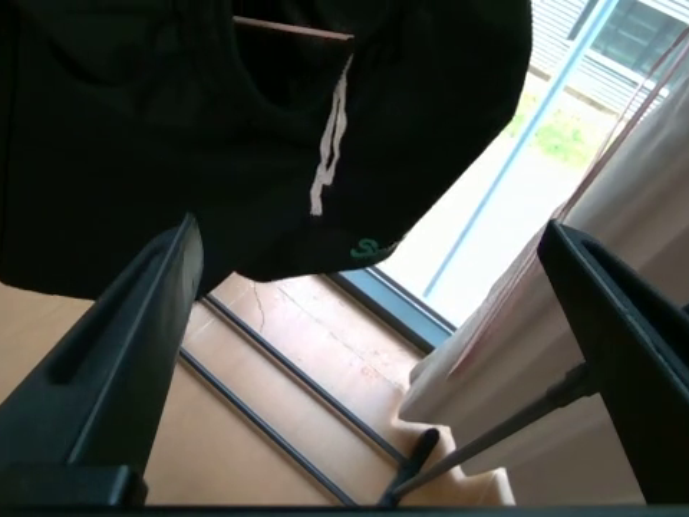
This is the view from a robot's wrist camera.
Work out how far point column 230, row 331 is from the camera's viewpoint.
Its depth is about 126.6 cm.
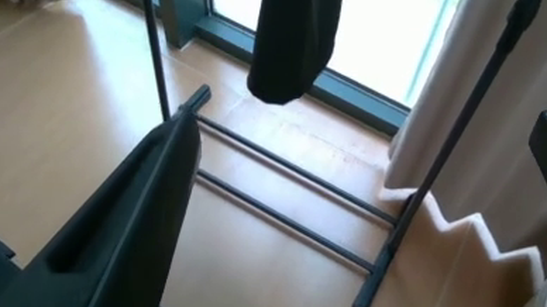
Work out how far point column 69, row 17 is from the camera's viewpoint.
Its depth is about 163.2 cm.
